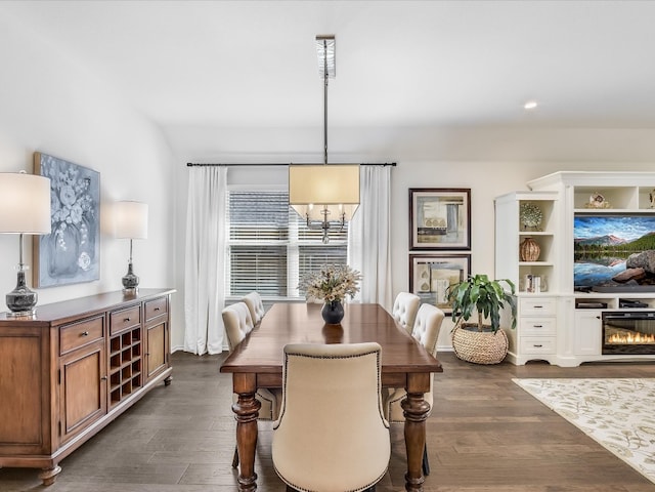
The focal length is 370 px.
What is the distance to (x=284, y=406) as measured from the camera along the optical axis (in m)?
1.64

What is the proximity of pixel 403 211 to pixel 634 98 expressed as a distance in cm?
258

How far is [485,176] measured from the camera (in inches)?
194

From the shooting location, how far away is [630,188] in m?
4.45

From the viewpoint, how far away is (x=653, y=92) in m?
3.59

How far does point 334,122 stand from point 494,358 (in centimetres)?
331

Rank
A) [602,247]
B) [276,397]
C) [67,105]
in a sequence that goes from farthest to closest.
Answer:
[602,247], [67,105], [276,397]

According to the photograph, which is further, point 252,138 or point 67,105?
point 252,138

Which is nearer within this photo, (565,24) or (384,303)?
(565,24)

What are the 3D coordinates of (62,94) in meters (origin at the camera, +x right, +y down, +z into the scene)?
(-2.08, -1.18, 2.93)

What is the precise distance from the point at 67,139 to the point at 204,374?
2.55 meters

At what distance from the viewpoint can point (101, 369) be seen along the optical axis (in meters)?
2.63

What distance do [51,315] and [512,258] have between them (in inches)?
178

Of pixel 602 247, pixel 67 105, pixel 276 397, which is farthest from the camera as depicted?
pixel 602 247

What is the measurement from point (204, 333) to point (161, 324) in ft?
4.02

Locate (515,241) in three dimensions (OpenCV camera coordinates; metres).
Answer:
(2.24, -0.05, 4.46)

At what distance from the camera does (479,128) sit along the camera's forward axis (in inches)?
180

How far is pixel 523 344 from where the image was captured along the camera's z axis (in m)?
4.38

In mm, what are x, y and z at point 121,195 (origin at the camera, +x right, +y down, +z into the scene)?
(-2071, -509, 3752)

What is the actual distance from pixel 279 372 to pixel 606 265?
4533mm

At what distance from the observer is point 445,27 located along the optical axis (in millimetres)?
2520

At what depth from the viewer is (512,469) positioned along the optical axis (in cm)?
229

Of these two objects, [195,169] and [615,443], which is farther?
[195,169]
